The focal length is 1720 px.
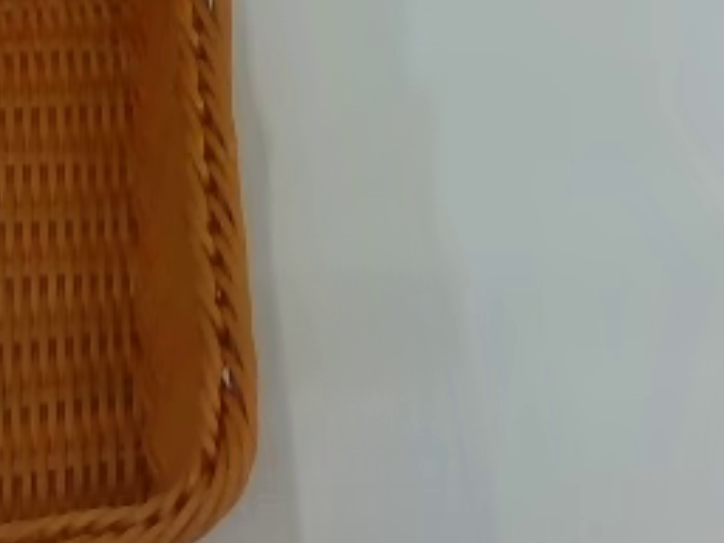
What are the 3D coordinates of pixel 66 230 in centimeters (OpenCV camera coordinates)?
(-9.6, -1.3, 55.2)

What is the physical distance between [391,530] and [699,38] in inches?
8.36

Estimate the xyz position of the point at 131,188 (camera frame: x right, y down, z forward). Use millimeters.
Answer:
(-76, -27, 560)

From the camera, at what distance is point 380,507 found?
504 mm

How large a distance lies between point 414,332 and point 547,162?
0.079 meters

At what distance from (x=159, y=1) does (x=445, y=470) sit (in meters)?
0.176

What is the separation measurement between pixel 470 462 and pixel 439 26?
0.552 ft

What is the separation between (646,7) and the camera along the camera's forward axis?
1.991 feet

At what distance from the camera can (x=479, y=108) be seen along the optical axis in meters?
0.583

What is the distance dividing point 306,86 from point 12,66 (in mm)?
102

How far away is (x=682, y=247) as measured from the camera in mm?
553

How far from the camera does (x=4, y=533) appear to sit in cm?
40.4

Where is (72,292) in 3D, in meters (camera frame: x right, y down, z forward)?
(-0.092, 0.007, 0.539)

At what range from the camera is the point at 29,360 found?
0.525 meters

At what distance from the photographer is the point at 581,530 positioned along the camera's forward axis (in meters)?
0.501

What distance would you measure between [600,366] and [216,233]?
0.456 feet

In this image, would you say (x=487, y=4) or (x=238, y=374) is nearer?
(x=238, y=374)

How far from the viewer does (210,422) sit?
41.8 centimetres

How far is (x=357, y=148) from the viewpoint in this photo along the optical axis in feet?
1.884
